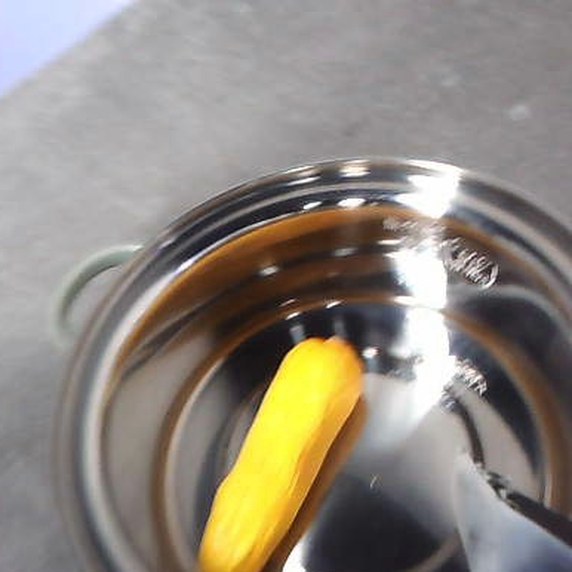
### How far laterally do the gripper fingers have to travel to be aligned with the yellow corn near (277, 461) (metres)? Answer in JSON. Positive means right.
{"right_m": 0.023}

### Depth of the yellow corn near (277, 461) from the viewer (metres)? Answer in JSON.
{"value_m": 0.306}

